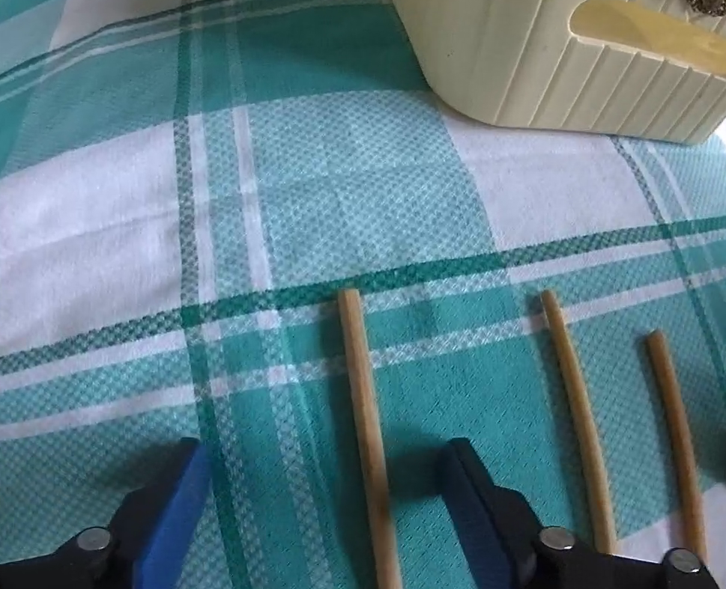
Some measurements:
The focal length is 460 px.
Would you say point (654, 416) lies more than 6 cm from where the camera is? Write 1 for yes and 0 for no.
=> 1
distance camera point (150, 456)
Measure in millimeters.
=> About 113 mm
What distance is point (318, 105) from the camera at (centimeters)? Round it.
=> About 16 cm
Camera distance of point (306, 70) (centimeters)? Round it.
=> About 17 cm
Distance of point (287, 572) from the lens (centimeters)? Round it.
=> About 10 cm
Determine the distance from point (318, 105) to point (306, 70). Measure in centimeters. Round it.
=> About 2 cm
